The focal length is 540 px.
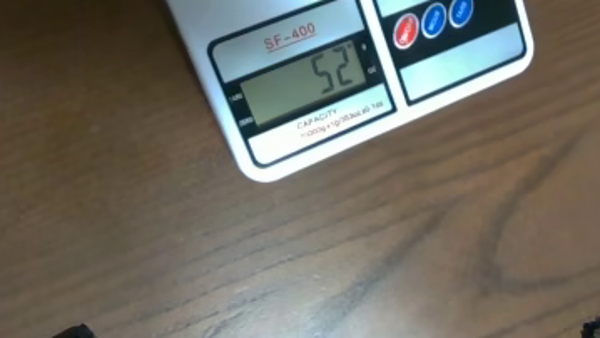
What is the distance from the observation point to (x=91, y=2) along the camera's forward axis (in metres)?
0.230

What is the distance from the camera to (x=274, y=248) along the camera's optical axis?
247 mm

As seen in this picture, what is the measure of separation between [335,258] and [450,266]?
0.059m

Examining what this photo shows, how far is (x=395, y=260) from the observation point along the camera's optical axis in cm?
25.7

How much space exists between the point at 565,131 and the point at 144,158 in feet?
0.683

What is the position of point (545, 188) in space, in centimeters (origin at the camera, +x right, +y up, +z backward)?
(12.8, -1.0, -27.2)

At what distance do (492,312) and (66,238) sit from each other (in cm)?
20.2

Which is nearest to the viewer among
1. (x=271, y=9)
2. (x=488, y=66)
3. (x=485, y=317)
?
(x=271, y=9)

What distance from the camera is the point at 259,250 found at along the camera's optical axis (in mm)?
245

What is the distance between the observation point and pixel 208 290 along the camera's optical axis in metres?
0.242

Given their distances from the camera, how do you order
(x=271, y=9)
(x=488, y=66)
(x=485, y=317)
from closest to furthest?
1. (x=271, y=9)
2. (x=488, y=66)
3. (x=485, y=317)

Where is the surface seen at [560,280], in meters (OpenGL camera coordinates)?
(0.138, -0.059, -0.275)

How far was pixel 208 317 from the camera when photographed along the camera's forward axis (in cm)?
24.2

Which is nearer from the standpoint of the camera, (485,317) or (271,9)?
(271,9)

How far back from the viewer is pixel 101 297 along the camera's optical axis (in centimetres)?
23.4

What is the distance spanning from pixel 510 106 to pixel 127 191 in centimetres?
18.6

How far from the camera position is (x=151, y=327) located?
23.8 centimetres

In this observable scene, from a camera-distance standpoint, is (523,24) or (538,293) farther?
(538,293)

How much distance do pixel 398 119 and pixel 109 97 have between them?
0.123 meters

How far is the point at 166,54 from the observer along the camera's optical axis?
0.236 metres

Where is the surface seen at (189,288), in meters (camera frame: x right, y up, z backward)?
(-0.047, -0.052, -0.240)

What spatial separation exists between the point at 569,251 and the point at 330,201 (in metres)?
0.134
